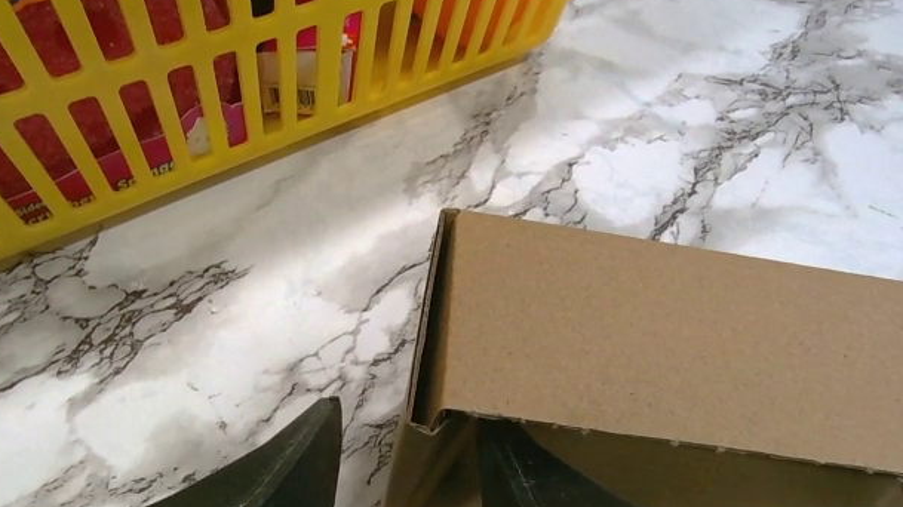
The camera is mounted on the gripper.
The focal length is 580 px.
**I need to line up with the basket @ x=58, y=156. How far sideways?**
Just about 0.111 m left.

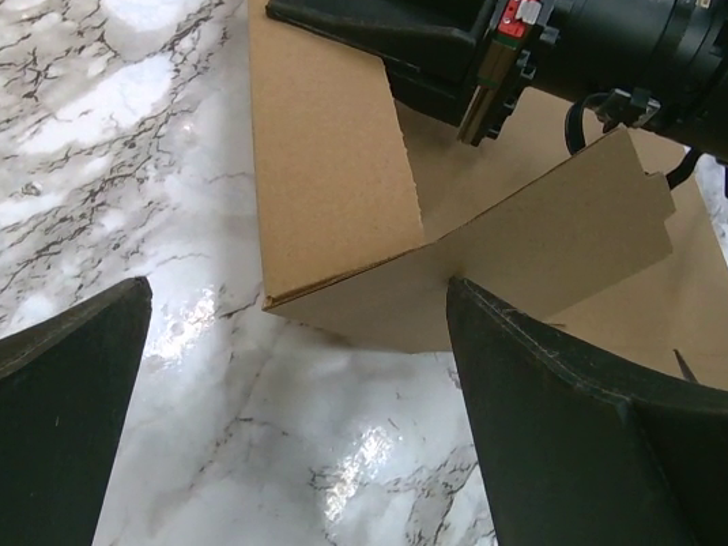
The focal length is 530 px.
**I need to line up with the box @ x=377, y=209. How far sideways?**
Just about 0.024 m right.

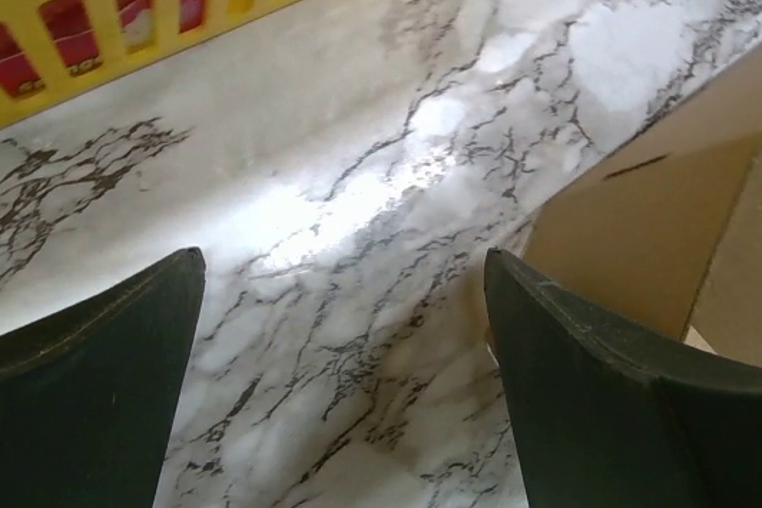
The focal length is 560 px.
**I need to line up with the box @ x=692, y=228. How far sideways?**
Just about 0.070 m right.

